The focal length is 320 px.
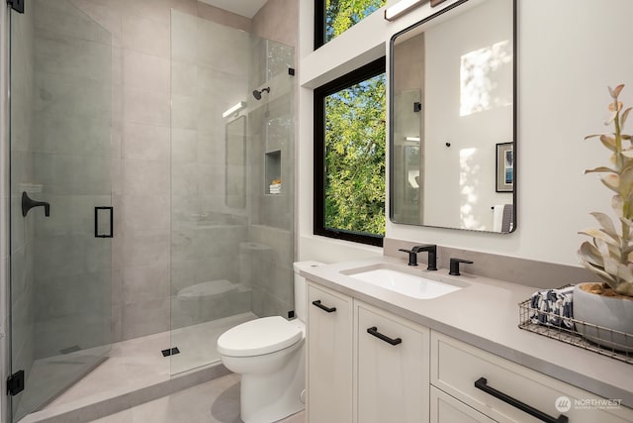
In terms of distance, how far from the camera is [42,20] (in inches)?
77.7

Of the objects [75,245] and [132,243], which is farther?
[132,243]

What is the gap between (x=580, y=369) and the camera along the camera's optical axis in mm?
611

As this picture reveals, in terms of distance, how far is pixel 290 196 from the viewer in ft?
8.48

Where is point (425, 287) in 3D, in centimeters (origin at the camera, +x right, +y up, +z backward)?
(47, -33, -137)

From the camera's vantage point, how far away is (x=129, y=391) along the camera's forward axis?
1.90m

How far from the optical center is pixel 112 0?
8.29 feet

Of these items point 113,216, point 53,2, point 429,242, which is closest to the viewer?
point 429,242

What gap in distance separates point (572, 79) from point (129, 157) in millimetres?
2804

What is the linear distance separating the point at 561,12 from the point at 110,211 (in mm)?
2665

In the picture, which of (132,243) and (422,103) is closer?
(422,103)

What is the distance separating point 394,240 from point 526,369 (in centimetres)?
104

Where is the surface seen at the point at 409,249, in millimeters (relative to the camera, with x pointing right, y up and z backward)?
(470, -189, -1616)

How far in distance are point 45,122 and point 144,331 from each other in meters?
1.70

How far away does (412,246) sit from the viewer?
5.27ft

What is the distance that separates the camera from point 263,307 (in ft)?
8.00

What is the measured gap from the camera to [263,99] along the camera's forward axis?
2.44 meters

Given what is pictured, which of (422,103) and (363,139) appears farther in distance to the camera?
(363,139)

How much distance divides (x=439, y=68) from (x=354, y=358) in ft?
4.41

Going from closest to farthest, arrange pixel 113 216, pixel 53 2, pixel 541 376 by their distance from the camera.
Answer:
1. pixel 541 376
2. pixel 53 2
3. pixel 113 216

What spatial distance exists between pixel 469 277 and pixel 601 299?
595mm

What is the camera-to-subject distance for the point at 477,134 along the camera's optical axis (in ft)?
4.52

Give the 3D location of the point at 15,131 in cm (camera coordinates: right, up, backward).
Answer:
(-158, 42, -168)
